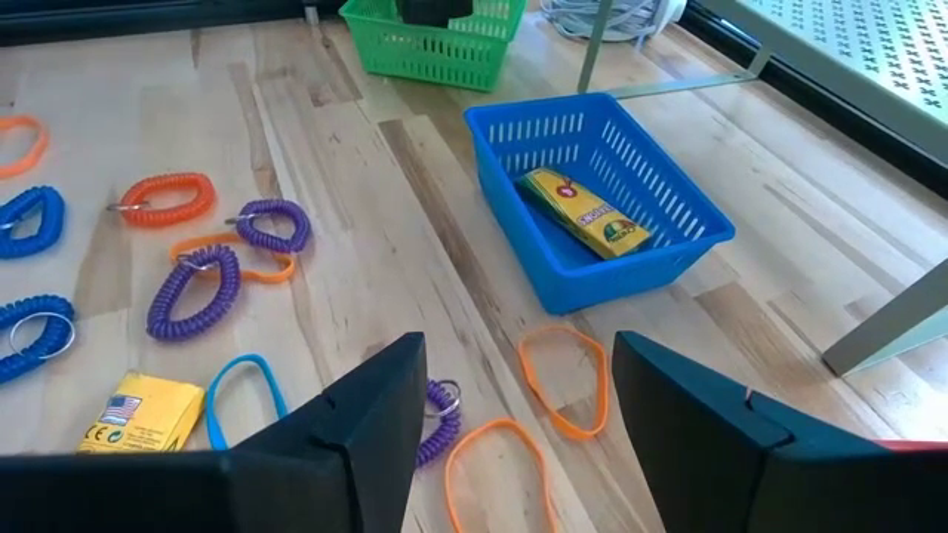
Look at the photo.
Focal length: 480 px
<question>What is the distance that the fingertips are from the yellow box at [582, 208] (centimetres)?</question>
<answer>23.1</answer>
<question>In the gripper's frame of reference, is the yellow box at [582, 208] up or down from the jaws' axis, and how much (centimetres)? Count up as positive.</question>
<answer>-2.2</answer>
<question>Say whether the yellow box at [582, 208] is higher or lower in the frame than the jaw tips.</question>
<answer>higher</answer>
